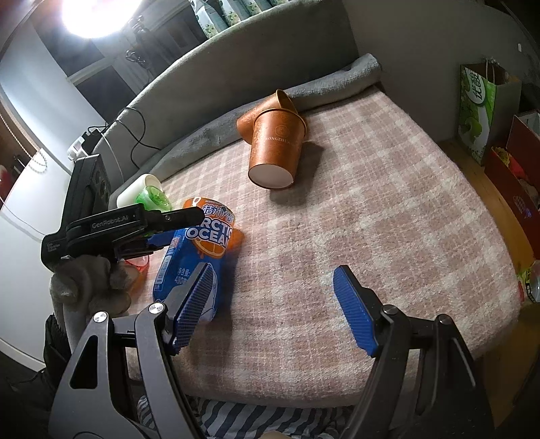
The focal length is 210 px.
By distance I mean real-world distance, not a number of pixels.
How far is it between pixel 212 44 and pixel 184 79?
91 mm

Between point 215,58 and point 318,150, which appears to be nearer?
point 318,150

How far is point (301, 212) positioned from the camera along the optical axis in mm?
220

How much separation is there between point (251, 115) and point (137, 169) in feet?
1.280

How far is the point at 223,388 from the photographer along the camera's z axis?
0.143 meters

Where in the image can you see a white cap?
(130,191)

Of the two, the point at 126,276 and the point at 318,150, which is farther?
the point at 318,150

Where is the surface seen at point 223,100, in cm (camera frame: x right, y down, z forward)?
(-9.5, -22.5, 36.2)

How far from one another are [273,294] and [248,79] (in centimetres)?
36.1

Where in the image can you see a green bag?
[479,111]

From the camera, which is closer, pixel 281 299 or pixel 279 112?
pixel 281 299

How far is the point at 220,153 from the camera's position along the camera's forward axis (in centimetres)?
38.5

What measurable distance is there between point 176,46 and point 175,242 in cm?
121.7

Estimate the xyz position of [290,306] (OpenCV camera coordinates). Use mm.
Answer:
(17, 80, 167)

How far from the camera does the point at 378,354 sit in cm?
5.1

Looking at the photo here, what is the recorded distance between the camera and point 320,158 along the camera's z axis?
0.252 metres

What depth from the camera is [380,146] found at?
217 mm

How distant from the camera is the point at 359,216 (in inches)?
7.22

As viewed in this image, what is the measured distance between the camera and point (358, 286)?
86 millimetres
